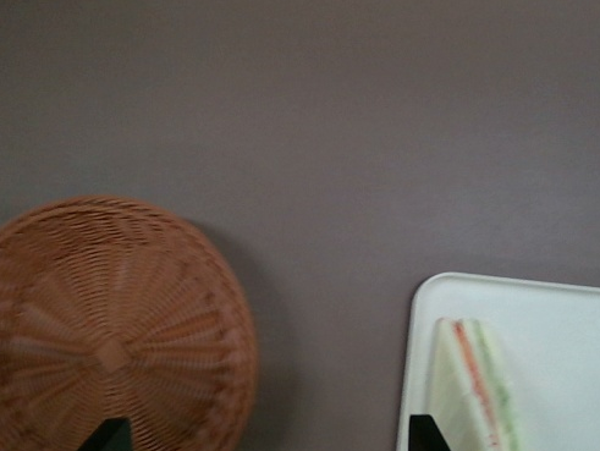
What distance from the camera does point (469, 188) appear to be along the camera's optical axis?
1.491ft

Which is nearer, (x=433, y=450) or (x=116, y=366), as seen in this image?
(x=433, y=450)

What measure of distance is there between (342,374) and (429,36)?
1.133ft

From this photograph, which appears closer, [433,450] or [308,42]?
[433,450]

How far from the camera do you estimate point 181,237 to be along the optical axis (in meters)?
0.428

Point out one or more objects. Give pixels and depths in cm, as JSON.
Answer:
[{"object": "reddish-brown wicker basket", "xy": [89, 350], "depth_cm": 46.6}, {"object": "sandwich", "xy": [479, 392], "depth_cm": 39.8}]

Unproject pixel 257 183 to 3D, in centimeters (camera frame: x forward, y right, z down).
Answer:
(47.9, -4.1, -4.0)

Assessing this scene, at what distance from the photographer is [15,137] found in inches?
20.24

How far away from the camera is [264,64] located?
19.39 inches

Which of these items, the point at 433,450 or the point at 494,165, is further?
the point at 494,165

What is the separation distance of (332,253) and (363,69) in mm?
187

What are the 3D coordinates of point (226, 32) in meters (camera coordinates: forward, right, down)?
(0.501, -0.073, -0.195)

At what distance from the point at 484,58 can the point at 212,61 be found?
273mm

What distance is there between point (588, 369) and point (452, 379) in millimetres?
132

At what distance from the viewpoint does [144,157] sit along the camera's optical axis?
0.495 meters

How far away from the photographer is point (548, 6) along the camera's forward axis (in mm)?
466

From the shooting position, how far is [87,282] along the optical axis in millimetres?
474

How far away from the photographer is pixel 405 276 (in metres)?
0.452
